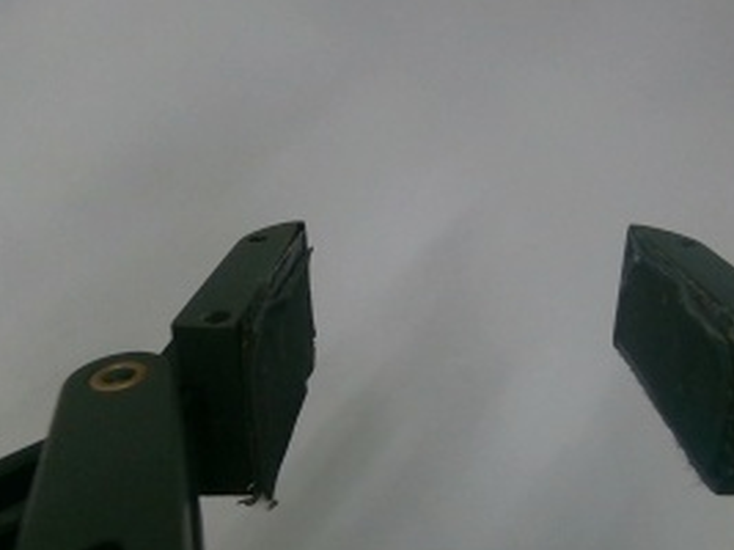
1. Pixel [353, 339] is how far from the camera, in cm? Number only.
15.5
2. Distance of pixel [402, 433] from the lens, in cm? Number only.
14.5
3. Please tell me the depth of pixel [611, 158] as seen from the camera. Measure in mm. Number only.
179
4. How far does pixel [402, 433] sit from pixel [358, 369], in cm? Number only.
1.9
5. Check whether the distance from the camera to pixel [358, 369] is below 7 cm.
no
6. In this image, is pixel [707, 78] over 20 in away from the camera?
no
